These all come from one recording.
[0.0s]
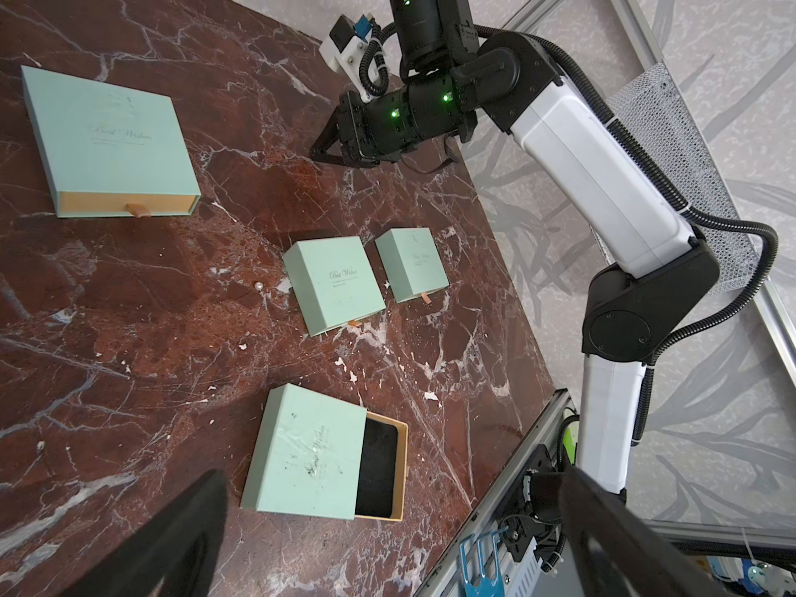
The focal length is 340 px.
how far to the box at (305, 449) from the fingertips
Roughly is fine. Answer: roughly 22 cm
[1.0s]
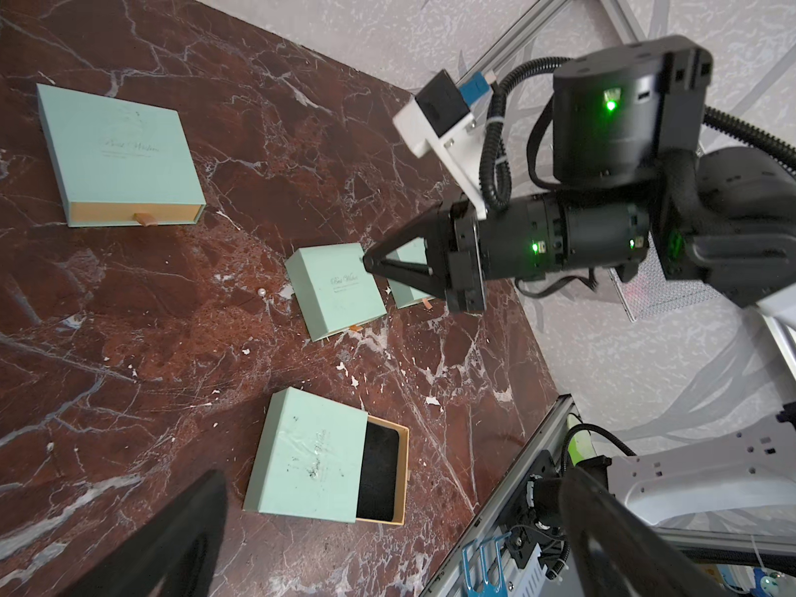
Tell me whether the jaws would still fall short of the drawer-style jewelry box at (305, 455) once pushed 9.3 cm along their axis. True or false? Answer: true
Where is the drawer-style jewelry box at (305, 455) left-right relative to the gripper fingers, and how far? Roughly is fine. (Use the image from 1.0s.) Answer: 7 cm to the left.
